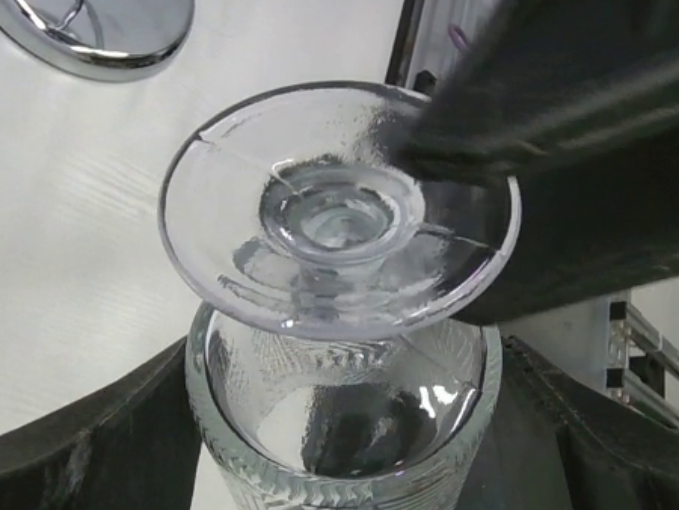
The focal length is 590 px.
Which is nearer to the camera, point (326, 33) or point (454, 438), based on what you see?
point (454, 438)

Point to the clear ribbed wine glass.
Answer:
[341,358]

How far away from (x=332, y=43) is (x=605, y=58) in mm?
520

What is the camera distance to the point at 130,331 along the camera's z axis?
0.386 metres

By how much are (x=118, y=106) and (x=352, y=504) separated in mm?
368

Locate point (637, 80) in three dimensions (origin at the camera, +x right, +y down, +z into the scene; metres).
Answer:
(0.038, -0.022, 0.072)

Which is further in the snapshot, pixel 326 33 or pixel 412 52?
pixel 412 52

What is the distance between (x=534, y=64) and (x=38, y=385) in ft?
1.133

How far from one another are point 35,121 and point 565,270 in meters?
0.360

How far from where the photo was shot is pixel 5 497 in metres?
0.064

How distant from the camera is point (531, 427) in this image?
0.323 feet

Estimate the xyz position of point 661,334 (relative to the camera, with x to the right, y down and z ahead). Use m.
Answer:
(0.595, 0.146, 1.038)

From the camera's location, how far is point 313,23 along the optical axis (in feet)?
1.804

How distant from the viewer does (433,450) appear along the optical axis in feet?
0.342

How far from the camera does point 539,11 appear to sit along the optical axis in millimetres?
88

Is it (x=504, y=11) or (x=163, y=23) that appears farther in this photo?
(x=163, y=23)

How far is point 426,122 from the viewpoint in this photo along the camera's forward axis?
7.8 cm

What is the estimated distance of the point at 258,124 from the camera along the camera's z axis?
0.110m
